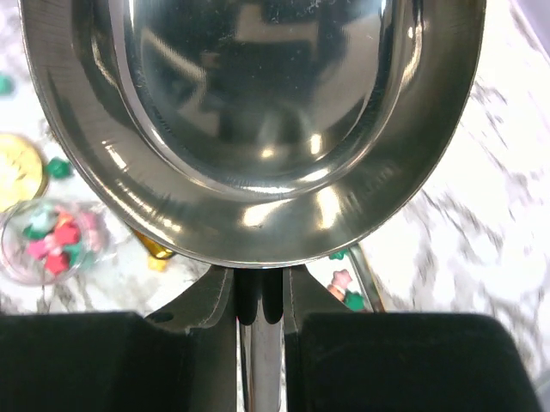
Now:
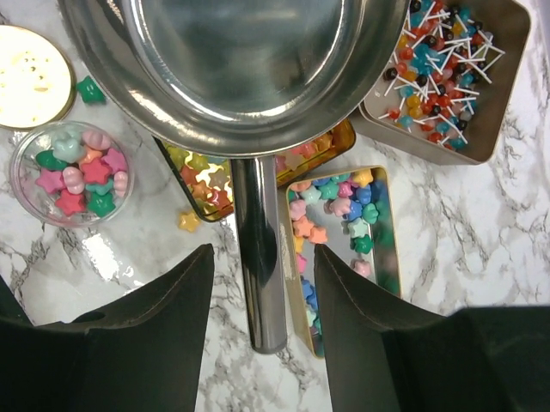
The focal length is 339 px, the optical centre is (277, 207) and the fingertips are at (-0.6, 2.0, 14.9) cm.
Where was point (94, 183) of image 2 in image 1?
[68, 244]
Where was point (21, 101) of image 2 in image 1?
[7, 190]
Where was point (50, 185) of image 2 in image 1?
[37, 253]
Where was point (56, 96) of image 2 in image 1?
[31, 180]
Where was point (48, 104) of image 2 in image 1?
[27, 187]
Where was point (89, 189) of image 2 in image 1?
[67, 250]
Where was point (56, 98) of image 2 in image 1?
[32, 181]
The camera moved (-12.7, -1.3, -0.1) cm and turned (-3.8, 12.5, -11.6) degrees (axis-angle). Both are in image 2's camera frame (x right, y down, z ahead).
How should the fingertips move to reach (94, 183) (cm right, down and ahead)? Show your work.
In image 1: (68, 244)
Lens distortion: small
With the camera's turn undone = (68, 244) rotated by (3.8, -12.5, 11.6) degrees = (-53, 167)
Disparity in x = -53 - 94 = -147 px
Pixels from centre = -53 - 277 = -330 px
Depth = (focal length · move right - pixels from centre · move ahead) / disparity = (339 · (-12.7) - (-330) · (-0.1)) / (-147) = (-4305.3 - 33) / (-147) = -4338.3 / (-147) = 29.5 cm
Right of the camera ≈ -16.1 cm
Down from the camera ≈ -2.2 cm
Offset = (right, down, depth) - fingertips = (-16.1, -2.2, 29.5) - (-0.6, 2.0, 14.9) = (-15.5, -4.2, 14.6) cm
If I closed now, would that point be between the fingertips? no
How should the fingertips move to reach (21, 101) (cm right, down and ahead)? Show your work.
In image 1: (7, 190)
Lens distortion: small
With the camera's turn undone = (7, 190) rotated by (3.8, -12.5, 11.6) degrees = (-132, 84)
Disparity in x = -132 - 21 = -153 px
Pixels from centre = -132 - 277 = -409 px
Depth = (focal length · move right - pixels from centre · move ahead) / disparity = (339 · (-12.7) - (-409) · (-0.1)) / (-153) = (-4305.3 - 40.9) / (-153) = -4346.2 / (-153) = 28.4 cm
Right of the camera ≈ -21.8 cm
Down from the camera ≈ -9.1 cm
Offset = (right, down, depth) - fingertips = (-21.8, -9.1, 28.4) - (-0.6, 2.0, 14.9) = (-21.2, -11.1, 13.5) cm
If I closed now, would that point be between the fingertips? no
